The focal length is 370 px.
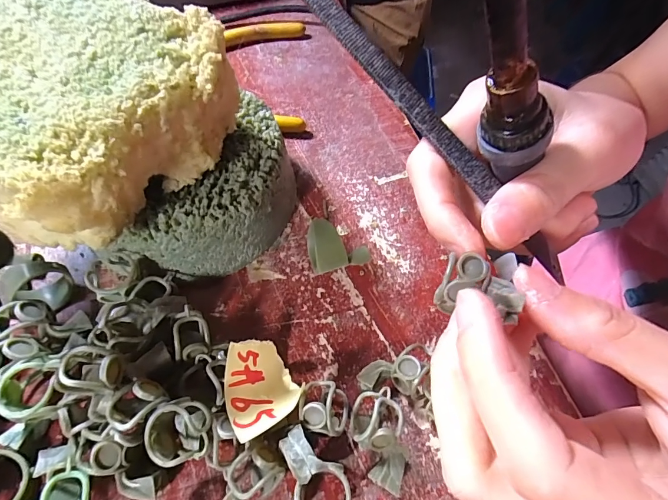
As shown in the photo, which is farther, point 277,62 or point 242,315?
point 277,62

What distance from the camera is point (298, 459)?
130 millimetres

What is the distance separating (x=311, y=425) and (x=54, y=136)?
0.128 meters

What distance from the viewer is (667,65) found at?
240mm

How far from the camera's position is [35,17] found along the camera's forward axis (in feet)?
0.444

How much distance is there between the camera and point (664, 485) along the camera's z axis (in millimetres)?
81

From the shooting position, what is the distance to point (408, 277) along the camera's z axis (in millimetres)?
191

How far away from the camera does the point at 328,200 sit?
213 mm

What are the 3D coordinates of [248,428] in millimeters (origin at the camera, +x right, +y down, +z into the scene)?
(-31, 64, 132)

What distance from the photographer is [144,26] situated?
0.132m

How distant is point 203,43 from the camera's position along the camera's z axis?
0.424 feet

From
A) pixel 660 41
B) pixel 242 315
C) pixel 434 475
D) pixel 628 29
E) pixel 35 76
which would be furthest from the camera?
pixel 628 29

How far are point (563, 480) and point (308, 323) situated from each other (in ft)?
0.383

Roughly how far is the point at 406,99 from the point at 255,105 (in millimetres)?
89

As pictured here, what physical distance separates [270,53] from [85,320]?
22.6 cm

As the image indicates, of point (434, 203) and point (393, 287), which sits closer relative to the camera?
point (434, 203)

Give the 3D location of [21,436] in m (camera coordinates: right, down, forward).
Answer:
(-0.117, 0.070, 0.139)

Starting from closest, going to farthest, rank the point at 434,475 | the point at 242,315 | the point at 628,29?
the point at 434,475
the point at 242,315
the point at 628,29

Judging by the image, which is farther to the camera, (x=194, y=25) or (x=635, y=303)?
(x=635, y=303)

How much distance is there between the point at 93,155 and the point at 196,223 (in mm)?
50

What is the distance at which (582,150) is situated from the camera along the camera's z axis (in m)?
0.127

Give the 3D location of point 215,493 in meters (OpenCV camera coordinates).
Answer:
(-0.045, 0.092, 0.140)

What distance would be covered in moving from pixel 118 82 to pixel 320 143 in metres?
0.132
